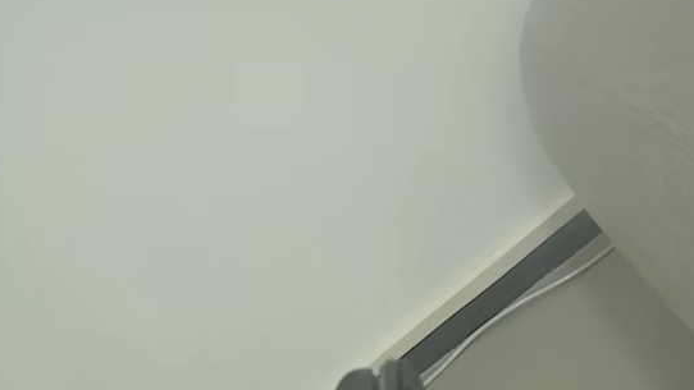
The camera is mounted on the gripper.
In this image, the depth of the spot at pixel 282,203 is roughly 70 cm.
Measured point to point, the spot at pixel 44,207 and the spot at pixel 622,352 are 61 cm apart.
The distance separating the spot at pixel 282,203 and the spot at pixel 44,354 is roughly 35 cm.
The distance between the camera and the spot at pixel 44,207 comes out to 67 cm.
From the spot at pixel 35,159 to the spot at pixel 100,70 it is 11 cm.
